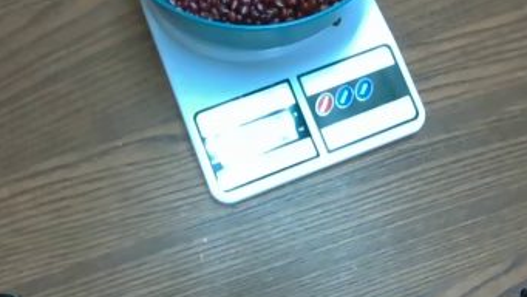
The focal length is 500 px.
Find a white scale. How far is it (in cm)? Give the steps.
Pixel: (289, 109)
Opposite edges: (178, 102), (387, 25)
Apparent size = √((387 − 178)² + (102 − 25)²) = 223 px
Real size ≈ 15.1 cm
Depth = focal length × real size / apparent size = 500 × 15.1 / 223 = 33.9 cm
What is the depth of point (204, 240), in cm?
32.6
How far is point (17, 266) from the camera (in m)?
0.32
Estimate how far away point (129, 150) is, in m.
0.34
